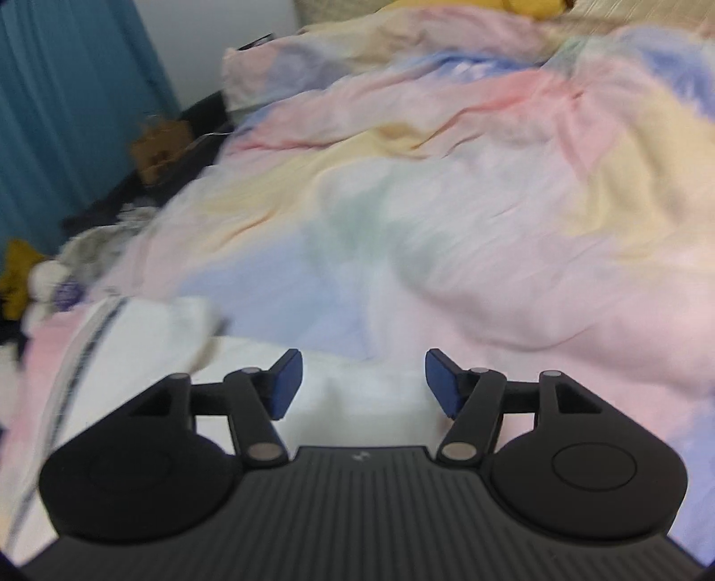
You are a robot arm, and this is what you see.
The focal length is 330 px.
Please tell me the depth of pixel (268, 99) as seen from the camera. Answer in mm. I'd estimate 760 millimeters.
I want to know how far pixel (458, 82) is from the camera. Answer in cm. Roughly 42.9 centimeters from the viewpoint.
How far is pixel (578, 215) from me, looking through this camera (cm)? It's about 26.7 centimeters away.
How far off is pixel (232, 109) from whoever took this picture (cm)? Around 85.4 centimeters.
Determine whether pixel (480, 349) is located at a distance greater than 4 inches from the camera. yes
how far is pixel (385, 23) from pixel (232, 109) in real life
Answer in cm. 53.3 centimeters
